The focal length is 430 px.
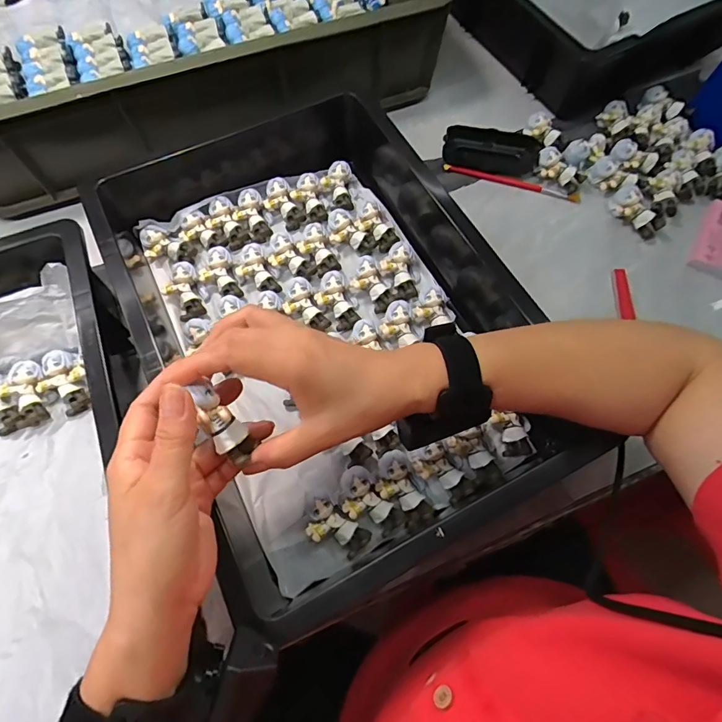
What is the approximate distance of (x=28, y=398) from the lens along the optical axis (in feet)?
1.240

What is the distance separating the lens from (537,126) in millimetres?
500

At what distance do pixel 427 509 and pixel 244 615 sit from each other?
0.162 metres

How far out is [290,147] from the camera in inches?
19.96

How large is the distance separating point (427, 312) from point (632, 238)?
9.27 inches

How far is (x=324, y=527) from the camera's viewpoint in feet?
1.127

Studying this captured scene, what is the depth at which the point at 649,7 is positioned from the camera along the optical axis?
615mm

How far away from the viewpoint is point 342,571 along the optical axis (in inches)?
13.51

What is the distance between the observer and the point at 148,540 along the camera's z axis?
19.9cm

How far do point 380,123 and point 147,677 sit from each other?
46.9 cm

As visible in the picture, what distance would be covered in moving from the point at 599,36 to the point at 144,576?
610 mm

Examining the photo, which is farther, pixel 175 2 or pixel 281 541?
pixel 175 2

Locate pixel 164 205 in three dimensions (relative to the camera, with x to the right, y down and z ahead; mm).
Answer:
(-216, -171, 470)

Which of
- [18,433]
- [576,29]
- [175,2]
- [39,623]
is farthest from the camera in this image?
[175,2]

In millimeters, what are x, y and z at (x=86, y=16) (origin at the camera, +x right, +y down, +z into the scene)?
(-356, -447, 555)

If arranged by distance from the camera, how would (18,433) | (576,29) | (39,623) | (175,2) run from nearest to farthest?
(39,623) < (18,433) < (576,29) < (175,2)

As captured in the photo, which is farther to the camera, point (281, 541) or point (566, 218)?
point (566, 218)

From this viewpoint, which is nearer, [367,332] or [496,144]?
[367,332]

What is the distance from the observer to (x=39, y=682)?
0.930 ft

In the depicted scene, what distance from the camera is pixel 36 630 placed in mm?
304

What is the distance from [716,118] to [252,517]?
0.635 meters

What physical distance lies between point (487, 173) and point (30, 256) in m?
0.494

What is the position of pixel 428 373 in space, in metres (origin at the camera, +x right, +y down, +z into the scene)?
(0.043, 0.008, 0.272)
